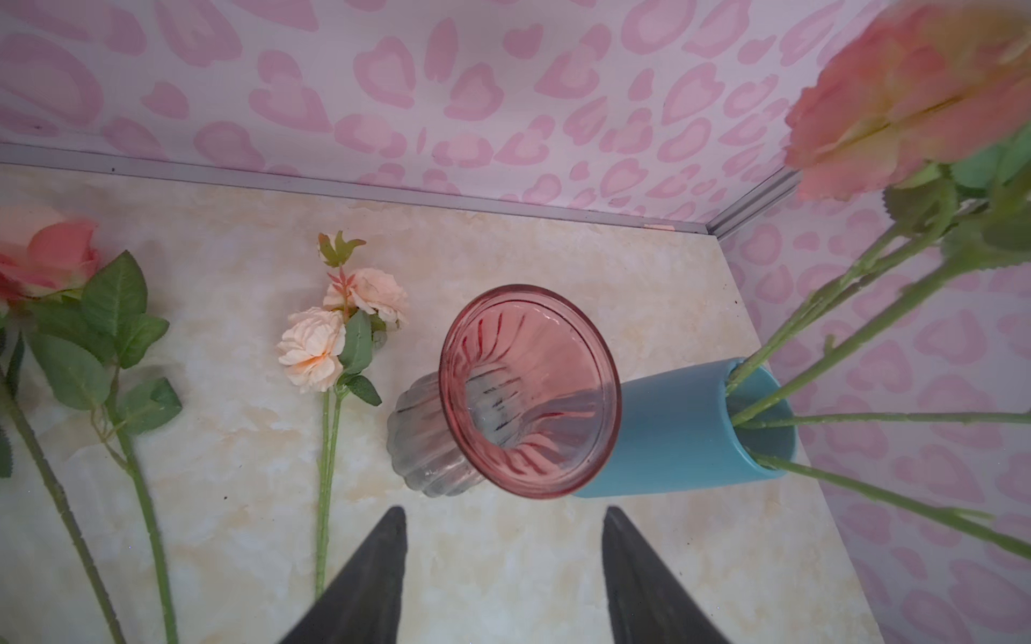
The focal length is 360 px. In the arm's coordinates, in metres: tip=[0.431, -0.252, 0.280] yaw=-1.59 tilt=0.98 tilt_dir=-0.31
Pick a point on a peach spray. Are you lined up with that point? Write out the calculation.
Peach spray: pixel (312, 348)
Where the gripper would land if lowered vertically: (376, 518)
Offset right in the picture ≈ -0.073 m
Offset up in the picture ≈ 0.120 m
Picture right, in the arm's axes = (cos(yaw), sin(yaw)) = (cos(-1.59), sin(-1.59)) = (-0.019, -1.000)
Picture up, in the arm's axes = (-sin(yaw), cos(yaw)) = (1.000, -0.019)
Move = offset right × picture right + offset up × picture up = -0.073 × (-0.019, -1.000) + 0.120 × (1.000, -0.019) = (0.121, 0.071) m
Target = tip + move = (0.431, -0.252) + (0.121, 0.071) = (0.552, -0.181) m
Distance to move = √(0.121² + 0.071²) = 0.140 m
Lined up (within 0.02 m)? 0.140 ≥ 0.02, so no
